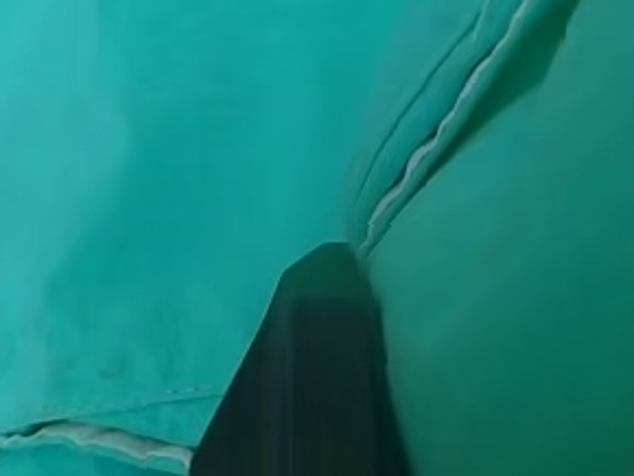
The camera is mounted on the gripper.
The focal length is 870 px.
Q1. I need to know which of the point at <136, 136> and the point at <442, 125> is farther from the camera.
A: the point at <442, 125> B: the point at <136, 136>
A1. B

Q2. Which of these is closer to the viewer: the point at <230, 409> or the point at <224, 66>?
A: the point at <224, 66> B: the point at <230, 409>
A2. B

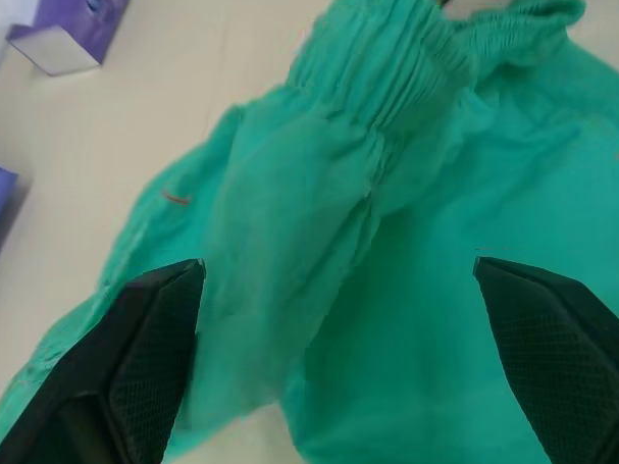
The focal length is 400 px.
Q3. I need to know which of the point at <538, 348> and the point at <106, 43> is farther from the camera.
A: the point at <106, 43> B: the point at <538, 348>
A3. A

Q4. Which of these is closer to the viewer: the point at <21, 199> or the point at <145, 459>?
A: the point at <145, 459> B: the point at <21, 199>
A4. A

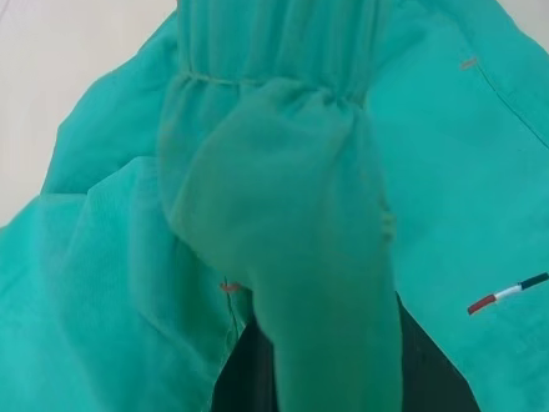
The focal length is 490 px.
Q5. I need to know which of the point at <56, 80> and the point at <519, 174> is farther from the camera.
A: the point at <519, 174> B: the point at <56, 80>
A5. B

Q6. Which of these is closer to the viewer: the point at <407, 101> or the point at <464, 390>?
A: the point at <464, 390> B: the point at <407, 101>
A6. A

